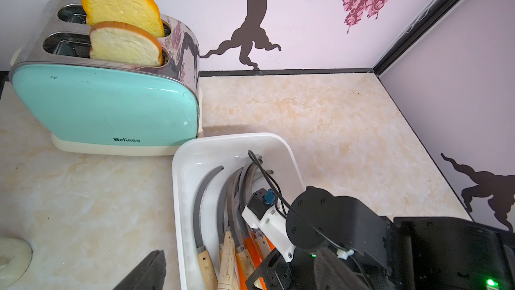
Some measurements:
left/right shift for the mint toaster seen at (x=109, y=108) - Left 18.7 cm
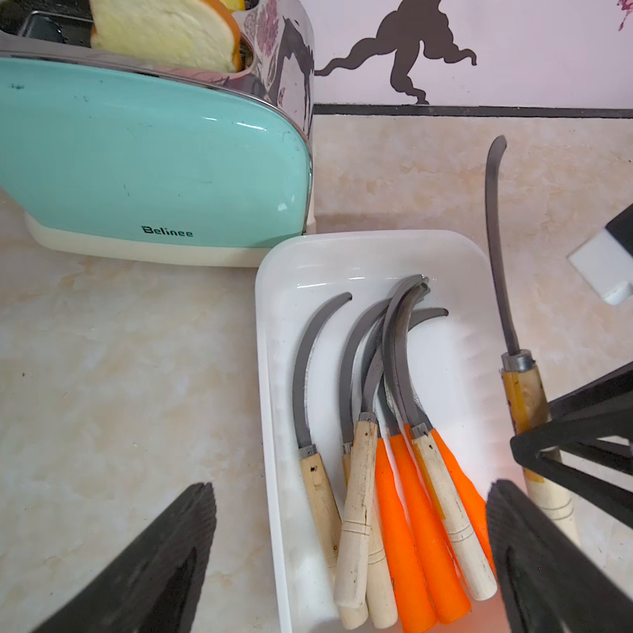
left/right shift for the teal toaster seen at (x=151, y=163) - Left 13.9 cm
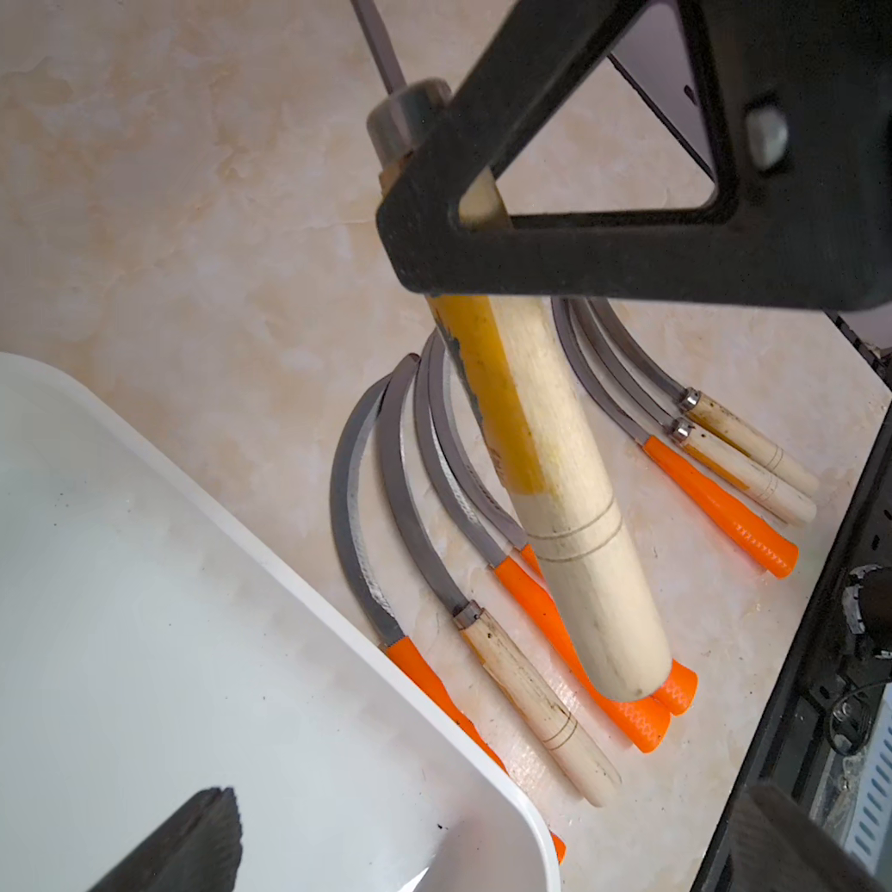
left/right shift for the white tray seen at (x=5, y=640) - Left 21.4 cm
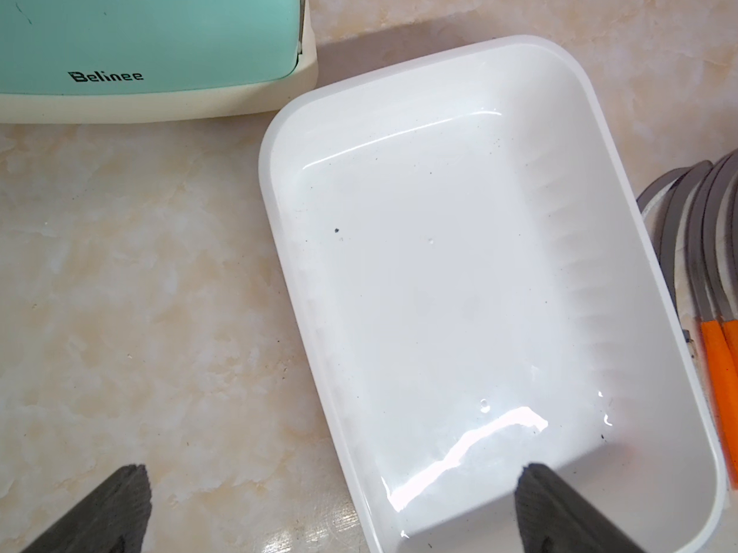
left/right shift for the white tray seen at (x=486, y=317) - Right 13.2 cm
